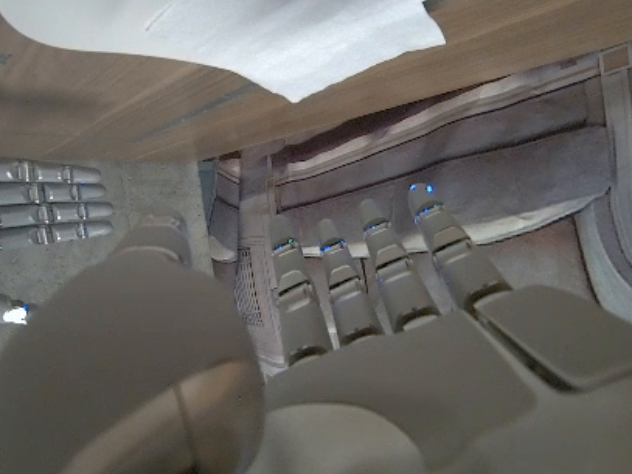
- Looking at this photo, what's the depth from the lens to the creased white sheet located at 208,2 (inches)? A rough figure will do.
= 8
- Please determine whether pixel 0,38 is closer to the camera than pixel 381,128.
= Yes
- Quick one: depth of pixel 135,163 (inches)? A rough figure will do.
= 32
